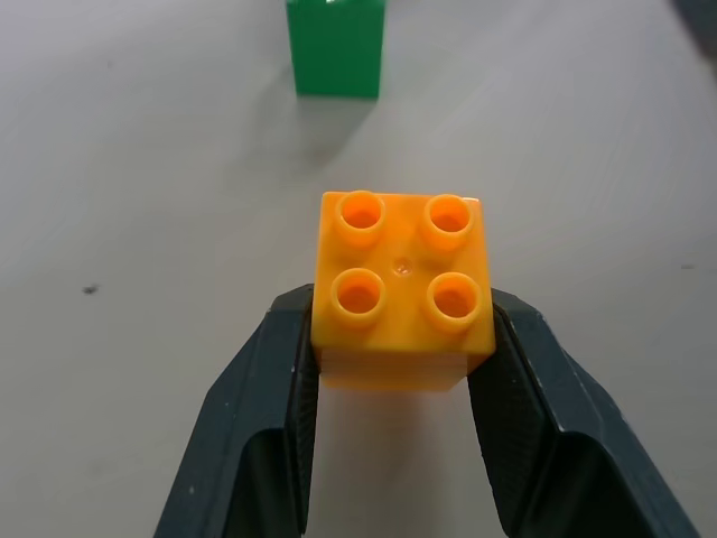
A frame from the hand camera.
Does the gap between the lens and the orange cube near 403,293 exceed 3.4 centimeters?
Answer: Yes.
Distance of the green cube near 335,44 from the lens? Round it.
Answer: The green cube near 335,44 appears at a camera distance of 16 centimeters.
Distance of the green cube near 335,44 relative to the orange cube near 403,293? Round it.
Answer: The straight-line distance between the orange cube near 403,293 and the green cube near 335,44 is 12 centimeters.
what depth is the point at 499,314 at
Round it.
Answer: The point at 499,314 has a depth from the camera of 8 centimeters.
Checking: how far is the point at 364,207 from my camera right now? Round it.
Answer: The photo places the point at 364,207 at a depth of 9 centimeters.
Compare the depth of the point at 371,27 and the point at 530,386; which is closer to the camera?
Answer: In this photo, of the point at 371,27 and the point at 530,386, the one closer to the camera is the point at 530,386.
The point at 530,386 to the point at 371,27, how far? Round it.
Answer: As the crow flies, the point at 530,386 to the point at 371,27 is 13 centimeters.
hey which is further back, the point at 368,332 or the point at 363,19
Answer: In this photo, of the point at 368,332 and the point at 363,19, the more distant one is the point at 363,19.
